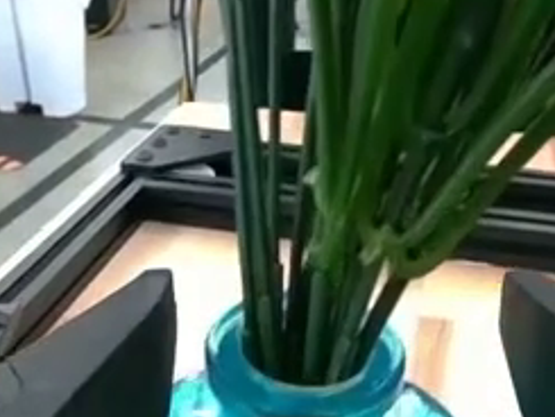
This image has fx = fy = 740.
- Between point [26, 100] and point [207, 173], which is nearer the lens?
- point [207, 173]
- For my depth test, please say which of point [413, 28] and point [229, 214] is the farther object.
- point [229, 214]
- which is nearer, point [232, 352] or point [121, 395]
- point [121, 395]
